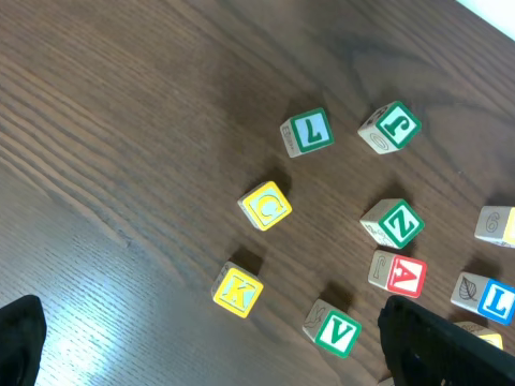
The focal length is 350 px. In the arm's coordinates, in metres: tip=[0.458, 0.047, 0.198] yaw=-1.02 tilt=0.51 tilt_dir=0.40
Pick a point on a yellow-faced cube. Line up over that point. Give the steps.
Yellow-faced cube: pixel (265, 205)
Going straight down, the gripper lands at: (188, 244)
Error right in the picture ≈ 0.060 m
Error up in the picture ≈ 0.034 m
Picture right, in the arm's axes = (cos(yaw), sin(yaw)) = (cos(-1.02), sin(-1.02)) = (0.523, -0.852)
Picture up, in the arm's axes = (-sin(yaw), cos(yaw)) = (0.852, 0.523)
Move = error right × picture right + error up × picture up = 0.060 × (0.523, -0.852) + 0.034 × (0.852, 0.523) = (0.060, -0.033) m
Target = tip + move = (0.458, 0.047) + (0.060, -0.033) = (0.518, 0.014) m
Distance to move = √(0.060² + (-0.033)²) = 0.068 m
Lined up to begin with (within 0.02 m)? 0.068 ≥ 0.02, so no
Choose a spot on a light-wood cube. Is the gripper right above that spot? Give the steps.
Light-wood cube: pixel (306, 129)
Going straight down, the gripper lands at: (188, 244)
Error right in the picture ≈ 0.092 m
Error up in the picture ≈ 0.095 m
Picture right, in the arm's axes = (cos(yaw), sin(yaw)) = (cos(-1.02), sin(-1.02)) = (0.523, -0.852)
Picture up, in the arm's axes = (-sin(yaw), cos(yaw)) = (0.852, 0.523)
Move = error right × picture right + error up × picture up = 0.092 × (0.523, -0.852) + 0.095 × (0.852, 0.523) = (0.129, -0.029) m
Target = tip + move = (0.458, 0.047) + (0.129, -0.029) = (0.587, 0.018) m
Distance to move = √(0.129² + (-0.029)²) = 0.132 m
Lined up (within 0.02 m)? 0.132 ≥ 0.02, so no
